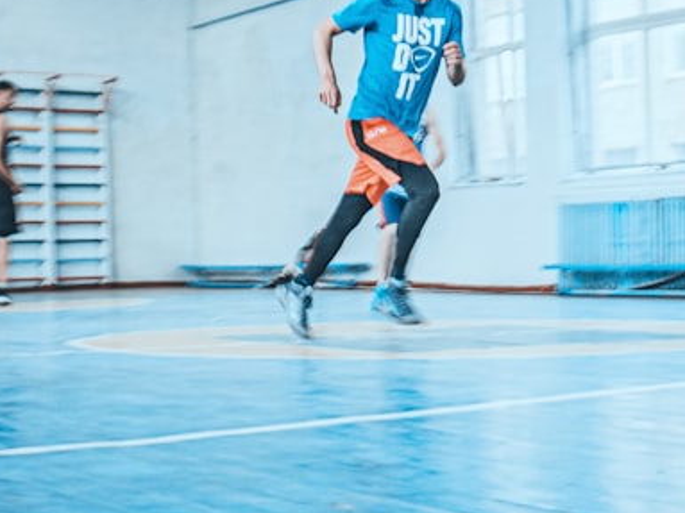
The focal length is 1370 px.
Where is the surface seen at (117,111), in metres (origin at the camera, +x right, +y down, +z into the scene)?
(-2.55, -1.65, 15.50)

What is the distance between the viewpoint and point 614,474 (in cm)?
214

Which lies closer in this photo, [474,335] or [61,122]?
[474,335]

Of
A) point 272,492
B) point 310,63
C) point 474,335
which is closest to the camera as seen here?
point 272,492

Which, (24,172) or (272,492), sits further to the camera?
(24,172)

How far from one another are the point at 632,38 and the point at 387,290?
532 cm

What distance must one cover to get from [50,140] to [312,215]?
10.2 ft

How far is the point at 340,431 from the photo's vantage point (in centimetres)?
267

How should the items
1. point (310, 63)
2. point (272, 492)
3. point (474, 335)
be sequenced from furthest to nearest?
1. point (310, 63)
2. point (474, 335)
3. point (272, 492)

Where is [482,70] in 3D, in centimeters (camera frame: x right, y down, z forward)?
(124, -166, 1207)

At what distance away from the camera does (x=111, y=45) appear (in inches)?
607

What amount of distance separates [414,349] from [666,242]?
5664 millimetres

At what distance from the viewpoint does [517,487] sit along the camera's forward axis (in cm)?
205

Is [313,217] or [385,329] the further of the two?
[313,217]

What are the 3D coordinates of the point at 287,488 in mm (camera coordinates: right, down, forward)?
(-81, 340, 2058)

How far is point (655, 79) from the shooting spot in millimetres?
10450

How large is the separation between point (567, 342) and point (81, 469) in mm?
3096

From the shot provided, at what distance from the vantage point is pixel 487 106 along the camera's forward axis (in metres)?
12.1

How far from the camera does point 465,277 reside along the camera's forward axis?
12161 mm

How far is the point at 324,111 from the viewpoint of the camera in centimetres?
1392

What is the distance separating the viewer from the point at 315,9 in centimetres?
1375

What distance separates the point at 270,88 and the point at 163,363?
10549mm

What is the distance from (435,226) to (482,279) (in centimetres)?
77
